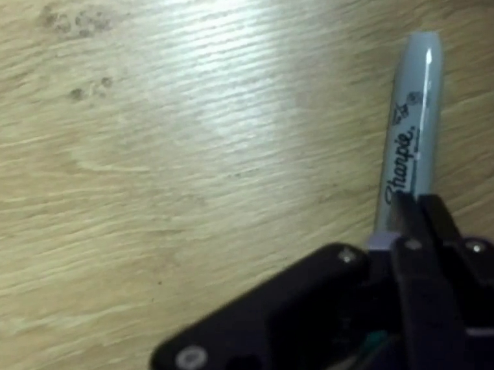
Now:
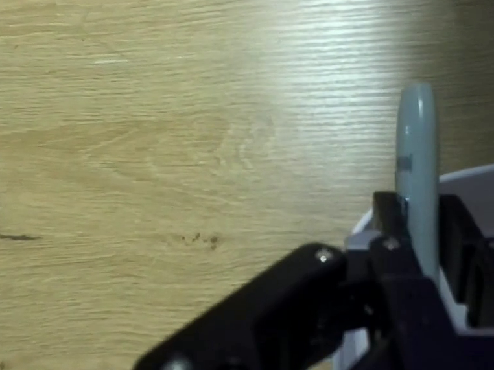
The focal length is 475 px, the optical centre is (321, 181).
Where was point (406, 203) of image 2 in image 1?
moved
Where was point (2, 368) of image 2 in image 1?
out of view
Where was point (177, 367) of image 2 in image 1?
on the gripper
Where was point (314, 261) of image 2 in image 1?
on the gripper
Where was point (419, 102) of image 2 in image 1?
moved
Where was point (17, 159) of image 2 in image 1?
out of view
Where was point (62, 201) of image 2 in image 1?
out of view
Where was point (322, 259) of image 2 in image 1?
on the gripper
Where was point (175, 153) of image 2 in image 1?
out of view
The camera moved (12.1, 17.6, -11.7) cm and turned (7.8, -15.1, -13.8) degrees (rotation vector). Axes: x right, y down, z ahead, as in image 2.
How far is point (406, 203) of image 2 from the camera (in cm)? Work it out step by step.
In image 1: it moved, so can't triangulate
Depth by eye ≈ 16.4 cm
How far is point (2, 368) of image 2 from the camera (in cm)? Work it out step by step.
In image 1: out of view, so can't triangulate
Depth by eye ≈ 27.0 cm
